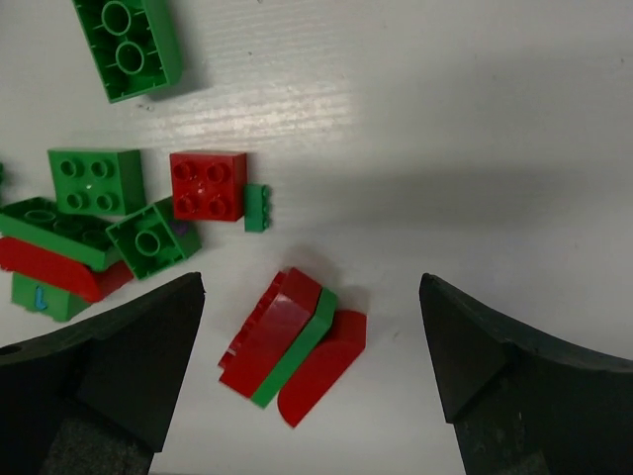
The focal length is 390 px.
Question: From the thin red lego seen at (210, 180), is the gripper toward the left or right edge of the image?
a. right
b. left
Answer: a.

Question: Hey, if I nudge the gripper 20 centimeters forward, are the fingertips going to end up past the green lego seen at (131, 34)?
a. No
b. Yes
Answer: b.

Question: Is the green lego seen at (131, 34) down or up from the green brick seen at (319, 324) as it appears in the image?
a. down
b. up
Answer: b.

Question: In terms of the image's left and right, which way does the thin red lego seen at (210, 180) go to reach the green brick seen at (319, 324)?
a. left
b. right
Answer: b.

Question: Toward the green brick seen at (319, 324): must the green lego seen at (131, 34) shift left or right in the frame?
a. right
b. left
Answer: a.

